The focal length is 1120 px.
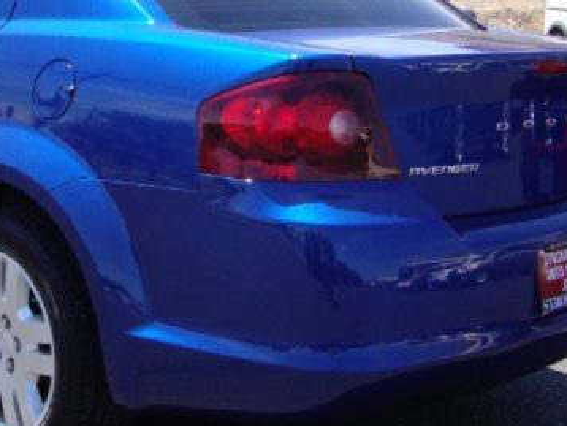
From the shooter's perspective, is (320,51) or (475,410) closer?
(320,51)

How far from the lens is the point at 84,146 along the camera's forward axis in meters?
3.09

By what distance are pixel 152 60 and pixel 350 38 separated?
629 millimetres

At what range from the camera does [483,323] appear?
9.90 feet

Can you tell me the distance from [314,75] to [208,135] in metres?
0.31

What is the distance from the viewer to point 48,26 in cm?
335

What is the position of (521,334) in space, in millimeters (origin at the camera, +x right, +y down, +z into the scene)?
(634, 323, 3114)

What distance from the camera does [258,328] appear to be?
284cm

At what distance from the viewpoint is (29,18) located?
343 cm

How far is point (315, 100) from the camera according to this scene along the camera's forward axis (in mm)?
2872

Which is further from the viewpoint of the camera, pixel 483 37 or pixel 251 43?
pixel 483 37

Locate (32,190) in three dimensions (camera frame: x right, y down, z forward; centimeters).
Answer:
(-72, -6, 316)

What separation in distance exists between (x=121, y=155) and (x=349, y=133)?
62 cm

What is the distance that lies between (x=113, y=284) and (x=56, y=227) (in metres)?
0.31

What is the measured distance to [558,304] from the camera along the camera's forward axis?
327 cm

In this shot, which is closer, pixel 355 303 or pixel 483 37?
pixel 355 303

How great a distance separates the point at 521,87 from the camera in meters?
3.27

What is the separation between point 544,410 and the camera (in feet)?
14.0

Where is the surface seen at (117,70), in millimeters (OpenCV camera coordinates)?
(-460, -397, 3073)

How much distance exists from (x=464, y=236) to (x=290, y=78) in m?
0.63

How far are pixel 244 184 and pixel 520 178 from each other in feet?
2.91
